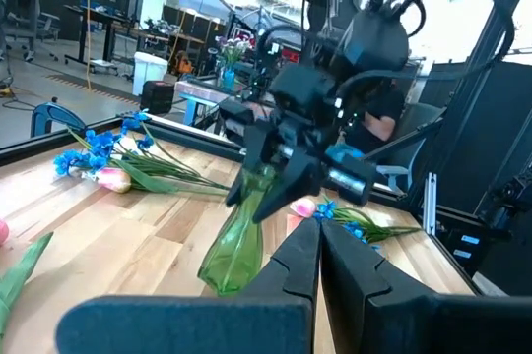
- the broad leaf located at (19, 273) in-plane fingertip correction (centimeters; use signs: + is right and down): -24.5, +11.3
- Image-frame vertical shift to point the jaws at the green vase: down
- the broad leaf located at (19, 273) distance to camera (centimeters): 27.1
- left or right from the jaws to the green vase: left
- tool tip to the green vase along axis (centimeters): 14.1
